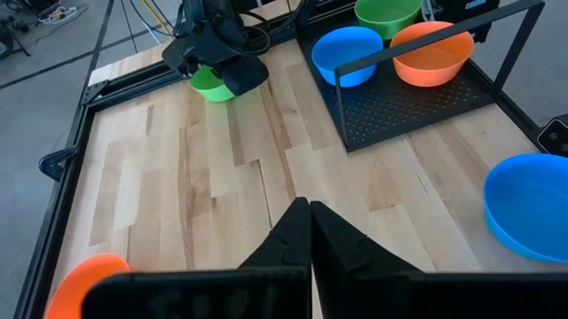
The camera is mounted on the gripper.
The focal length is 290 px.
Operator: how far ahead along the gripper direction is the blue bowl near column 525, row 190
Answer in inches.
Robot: 8.3 in
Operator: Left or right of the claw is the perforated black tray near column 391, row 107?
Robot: right
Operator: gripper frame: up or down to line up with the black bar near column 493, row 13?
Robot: up
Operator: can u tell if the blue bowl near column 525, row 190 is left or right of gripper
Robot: right
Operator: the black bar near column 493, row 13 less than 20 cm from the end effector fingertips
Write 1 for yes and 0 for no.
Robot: 0
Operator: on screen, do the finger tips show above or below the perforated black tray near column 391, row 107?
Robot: below
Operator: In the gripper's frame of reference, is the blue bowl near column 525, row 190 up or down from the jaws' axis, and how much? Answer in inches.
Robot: 3.6 in down
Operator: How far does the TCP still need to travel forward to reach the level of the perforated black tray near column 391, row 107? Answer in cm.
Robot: 36.3 cm
